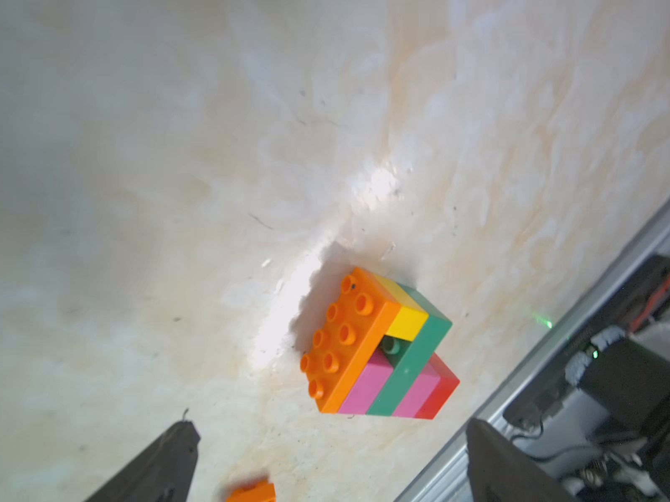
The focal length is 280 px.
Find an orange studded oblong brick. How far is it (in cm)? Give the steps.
Pixel: (361, 316)
Endpoints: (310, 394), (379, 283)
Apparent size = √((379 − 310)² + (394 − 283)²) = 131 px
Actual size ≈ 6.4 cm
Distance = focal length × actual size / apparent size = 280 × 6.4 / 131 = 13.7 cm
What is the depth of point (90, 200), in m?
0.098
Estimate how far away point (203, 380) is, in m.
0.147
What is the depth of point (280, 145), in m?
0.111
